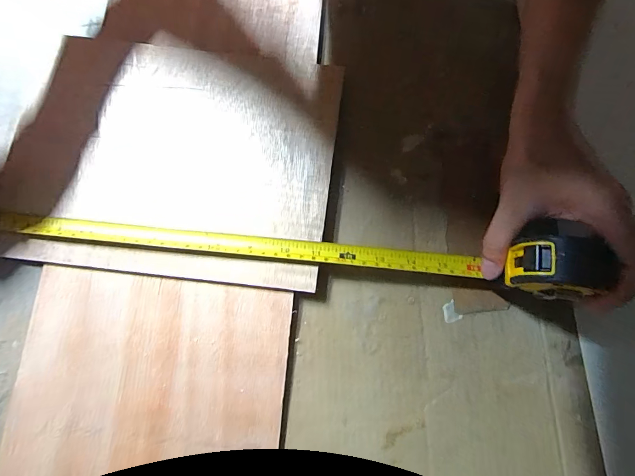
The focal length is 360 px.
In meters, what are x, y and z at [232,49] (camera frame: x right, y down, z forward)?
(-0.076, -0.173, 0.337)

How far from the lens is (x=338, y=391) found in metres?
0.28

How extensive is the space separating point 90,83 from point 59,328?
207mm

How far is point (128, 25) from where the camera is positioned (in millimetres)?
346

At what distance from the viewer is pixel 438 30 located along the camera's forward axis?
0.35 metres

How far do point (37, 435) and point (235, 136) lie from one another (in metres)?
0.27

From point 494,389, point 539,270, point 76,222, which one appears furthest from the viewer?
point 76,222

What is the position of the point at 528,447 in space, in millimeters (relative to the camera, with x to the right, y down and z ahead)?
(162, 161, 257)

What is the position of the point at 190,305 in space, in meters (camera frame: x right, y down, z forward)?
(-0.098, 0.054, 0.294)

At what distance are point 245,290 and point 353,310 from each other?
0.293ft

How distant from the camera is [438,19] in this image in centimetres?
35.0

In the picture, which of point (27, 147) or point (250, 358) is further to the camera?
point (27, 147)

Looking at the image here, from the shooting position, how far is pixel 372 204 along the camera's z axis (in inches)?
12.30

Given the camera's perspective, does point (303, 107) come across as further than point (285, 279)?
Yes

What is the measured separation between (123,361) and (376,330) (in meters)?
0.20

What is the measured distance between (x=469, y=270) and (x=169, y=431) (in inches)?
10.11

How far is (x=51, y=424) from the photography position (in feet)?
0.94

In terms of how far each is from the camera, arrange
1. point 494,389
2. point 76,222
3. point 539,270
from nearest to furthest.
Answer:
point 539,270 < point 494,389 < point 76,222

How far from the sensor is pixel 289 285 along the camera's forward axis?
287 millimetres

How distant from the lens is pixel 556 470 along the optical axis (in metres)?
0.25

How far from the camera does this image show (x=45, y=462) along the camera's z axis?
0.930 ft

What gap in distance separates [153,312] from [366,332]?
0.17 meters

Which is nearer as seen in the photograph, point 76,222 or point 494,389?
point 494,389
